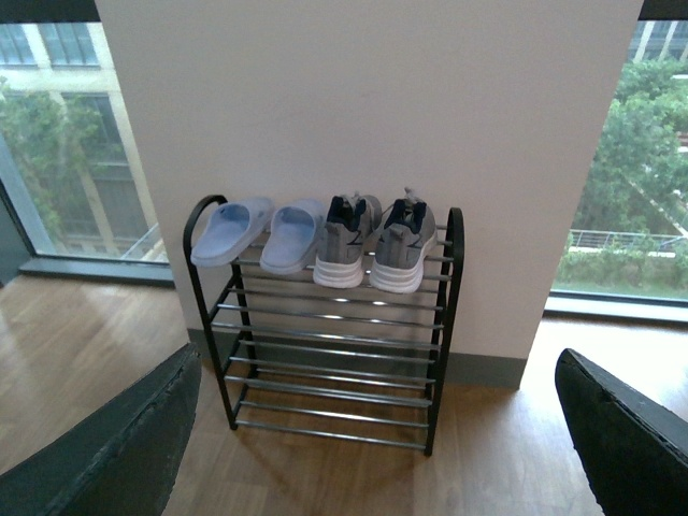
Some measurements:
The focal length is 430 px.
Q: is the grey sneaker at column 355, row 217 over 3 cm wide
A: yes
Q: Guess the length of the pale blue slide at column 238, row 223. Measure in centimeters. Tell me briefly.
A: It's 16.6 cm long.
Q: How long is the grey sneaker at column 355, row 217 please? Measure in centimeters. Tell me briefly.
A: I'd say 15.6 cm.
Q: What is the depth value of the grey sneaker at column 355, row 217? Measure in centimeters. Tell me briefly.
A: 67.8 cm from the camera.
